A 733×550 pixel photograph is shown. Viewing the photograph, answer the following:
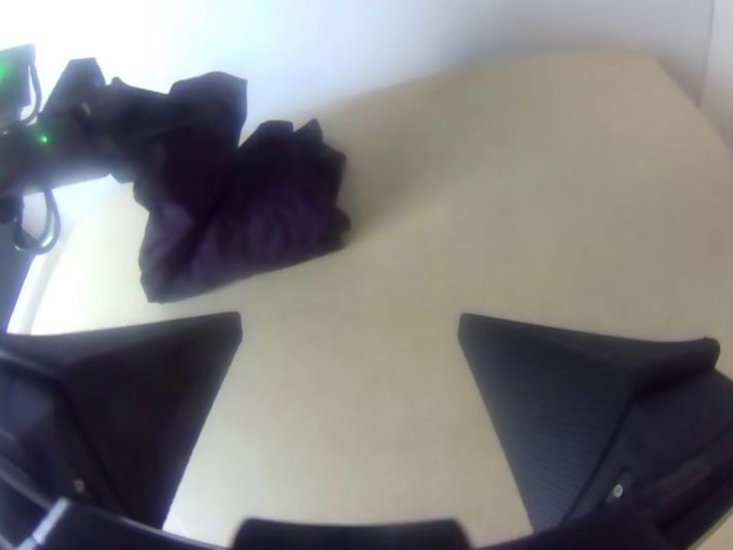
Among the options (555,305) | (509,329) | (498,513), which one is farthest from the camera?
(555,305)

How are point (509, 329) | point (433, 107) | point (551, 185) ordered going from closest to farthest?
point (509, 329), point (551, 185), point (433, 107)

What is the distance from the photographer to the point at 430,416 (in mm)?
216

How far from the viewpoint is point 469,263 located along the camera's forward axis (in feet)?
0.842

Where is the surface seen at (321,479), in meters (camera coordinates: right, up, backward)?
(-0.030, -0.147, -0.217)

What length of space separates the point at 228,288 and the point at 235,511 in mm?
216

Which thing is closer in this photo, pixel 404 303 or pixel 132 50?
pixel 404 303

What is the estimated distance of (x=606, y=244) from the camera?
0.715ft

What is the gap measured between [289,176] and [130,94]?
0.157 metres

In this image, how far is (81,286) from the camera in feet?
1.579

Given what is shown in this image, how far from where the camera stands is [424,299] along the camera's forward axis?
10.13 inches

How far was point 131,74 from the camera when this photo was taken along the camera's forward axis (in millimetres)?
471

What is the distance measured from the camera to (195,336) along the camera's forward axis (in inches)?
3.17

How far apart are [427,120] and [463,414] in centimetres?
29.1

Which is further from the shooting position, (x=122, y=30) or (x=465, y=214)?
(x=122, y=30)

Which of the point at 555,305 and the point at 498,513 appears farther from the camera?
the point at 555,305

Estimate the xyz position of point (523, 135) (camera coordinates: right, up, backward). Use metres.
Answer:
(0.152, 0.128, -0.291)

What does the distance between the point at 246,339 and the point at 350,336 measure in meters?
0.101

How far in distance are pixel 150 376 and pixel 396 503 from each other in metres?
0.194

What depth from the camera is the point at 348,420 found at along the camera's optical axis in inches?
9.18

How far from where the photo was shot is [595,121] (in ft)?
0.873

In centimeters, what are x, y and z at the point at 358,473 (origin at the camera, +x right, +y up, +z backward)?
(-0.4, -13.6, -21.2)

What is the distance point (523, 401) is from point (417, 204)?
9.58 inches
